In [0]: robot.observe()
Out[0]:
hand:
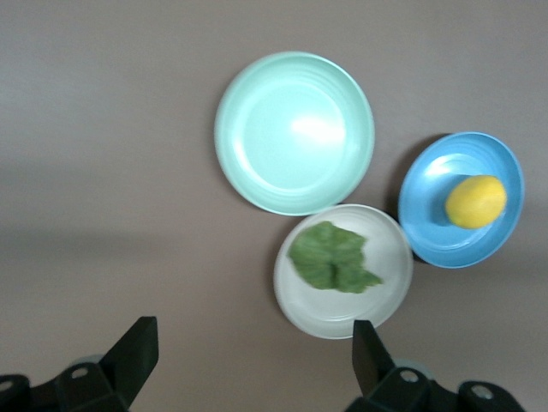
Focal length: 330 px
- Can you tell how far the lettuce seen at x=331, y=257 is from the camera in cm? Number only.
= 45
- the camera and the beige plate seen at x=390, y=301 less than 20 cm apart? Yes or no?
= No
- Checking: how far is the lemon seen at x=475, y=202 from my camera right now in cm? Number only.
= 43
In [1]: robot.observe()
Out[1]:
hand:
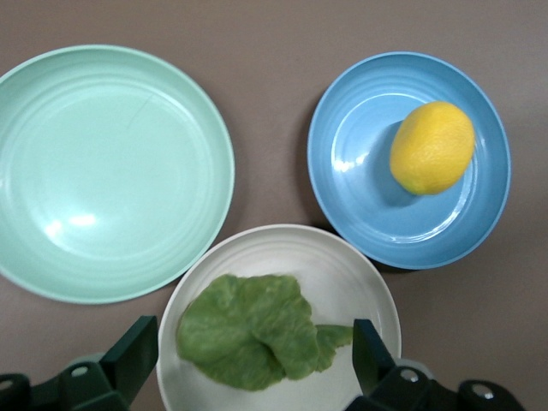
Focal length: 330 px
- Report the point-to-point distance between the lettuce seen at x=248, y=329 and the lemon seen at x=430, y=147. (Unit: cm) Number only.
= 20
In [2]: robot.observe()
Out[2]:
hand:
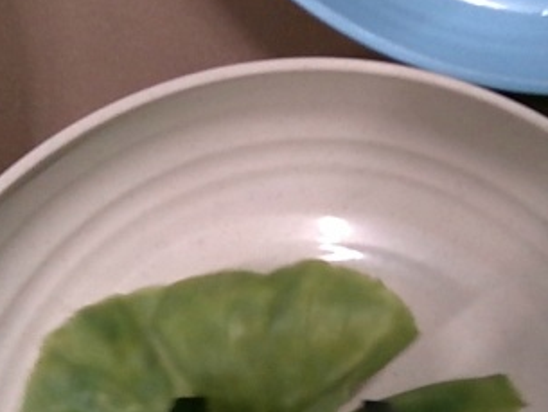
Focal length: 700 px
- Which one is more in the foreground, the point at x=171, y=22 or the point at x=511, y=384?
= point at x=511, y=384
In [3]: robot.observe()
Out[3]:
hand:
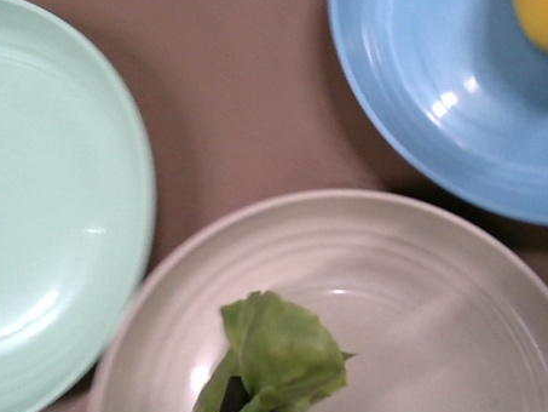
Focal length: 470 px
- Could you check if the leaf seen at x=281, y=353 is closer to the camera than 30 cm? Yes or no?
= Yes
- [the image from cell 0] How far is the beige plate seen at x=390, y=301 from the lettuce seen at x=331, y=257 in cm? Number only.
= 12
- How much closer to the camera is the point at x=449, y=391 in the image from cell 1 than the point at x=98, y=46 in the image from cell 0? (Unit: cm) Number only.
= 27
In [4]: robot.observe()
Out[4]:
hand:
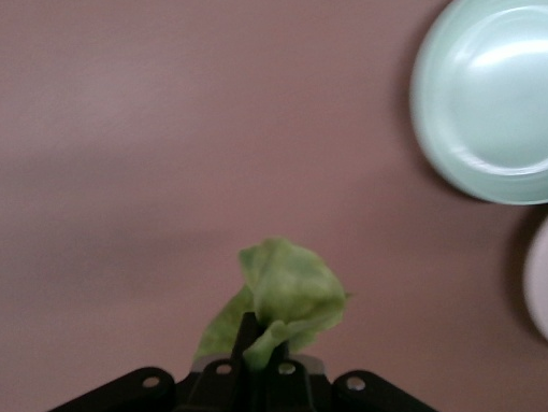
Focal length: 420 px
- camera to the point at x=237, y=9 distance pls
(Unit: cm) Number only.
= 36
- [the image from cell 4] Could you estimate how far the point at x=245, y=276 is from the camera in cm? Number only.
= 15
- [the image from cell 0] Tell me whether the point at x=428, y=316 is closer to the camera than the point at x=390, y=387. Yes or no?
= No
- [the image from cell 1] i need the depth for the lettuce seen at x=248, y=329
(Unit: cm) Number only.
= 26
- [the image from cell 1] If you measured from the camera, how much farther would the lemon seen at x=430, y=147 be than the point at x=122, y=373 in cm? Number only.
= 14
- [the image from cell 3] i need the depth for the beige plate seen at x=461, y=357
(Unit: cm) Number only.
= 19
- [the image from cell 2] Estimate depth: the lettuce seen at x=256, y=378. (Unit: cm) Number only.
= 15
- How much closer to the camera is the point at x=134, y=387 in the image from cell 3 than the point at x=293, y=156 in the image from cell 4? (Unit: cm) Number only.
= 20
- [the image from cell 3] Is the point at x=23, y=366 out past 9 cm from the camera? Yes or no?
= Yes
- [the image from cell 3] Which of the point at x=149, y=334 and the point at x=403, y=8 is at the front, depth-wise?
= point at x=149, y=334
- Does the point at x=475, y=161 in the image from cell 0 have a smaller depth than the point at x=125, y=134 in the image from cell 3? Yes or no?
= No
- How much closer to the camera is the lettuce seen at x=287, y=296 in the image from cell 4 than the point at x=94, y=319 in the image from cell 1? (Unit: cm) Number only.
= 12
